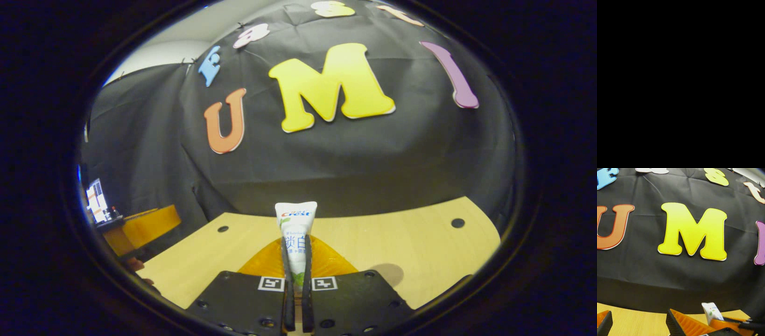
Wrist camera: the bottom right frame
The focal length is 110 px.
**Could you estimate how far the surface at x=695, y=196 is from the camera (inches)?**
21.2 inches.

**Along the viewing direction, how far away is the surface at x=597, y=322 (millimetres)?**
It's 72 millimetres away.

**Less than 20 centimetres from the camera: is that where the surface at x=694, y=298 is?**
no

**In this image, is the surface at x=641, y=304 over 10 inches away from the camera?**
yes

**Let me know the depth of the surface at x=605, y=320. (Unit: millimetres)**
Somewhere near 82 millimetres.

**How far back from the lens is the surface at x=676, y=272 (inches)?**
Its depth is about 18.6 inches.

